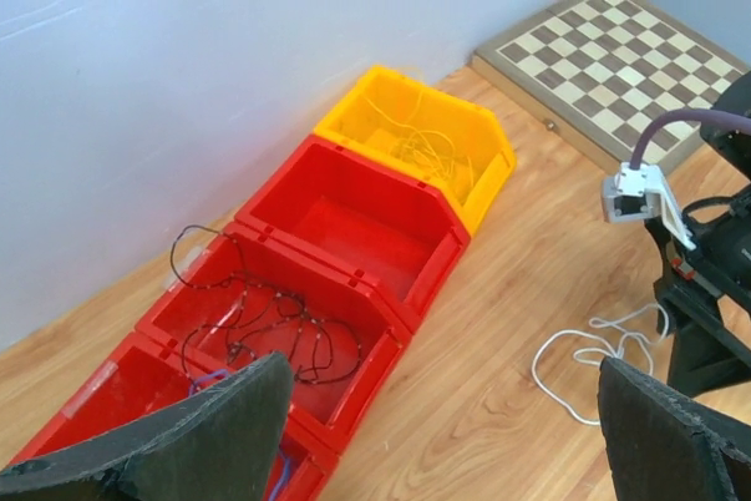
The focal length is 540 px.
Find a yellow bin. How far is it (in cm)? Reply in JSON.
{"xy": [416, 130], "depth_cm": 60.1}
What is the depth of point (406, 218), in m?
0.541
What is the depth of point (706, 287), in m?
0.388
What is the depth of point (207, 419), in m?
0.097
